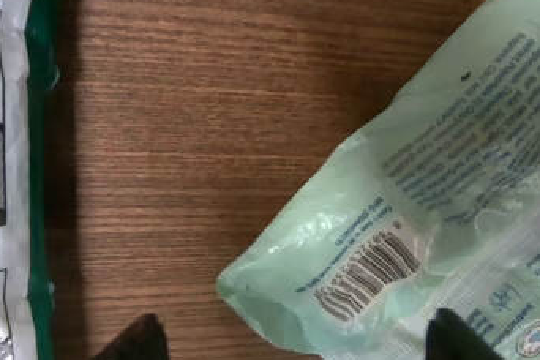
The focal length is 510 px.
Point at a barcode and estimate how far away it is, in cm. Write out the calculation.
Pixel: (382, 264)
Edge pixels: (322, 307), (404, 246)
Size in pixels = sqrt((404 - 322)^2 + (307 - 246)^2) = 102 px
True size: about 2.3 cm
Distance = focal length * true size / size in pixels = 510 * 2.3 / 102 = 11.5 cm
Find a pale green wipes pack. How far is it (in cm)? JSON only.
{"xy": [495, 201], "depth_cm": 11.2}
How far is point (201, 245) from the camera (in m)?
0.124
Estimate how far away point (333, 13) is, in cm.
11.5
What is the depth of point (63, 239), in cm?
11.5
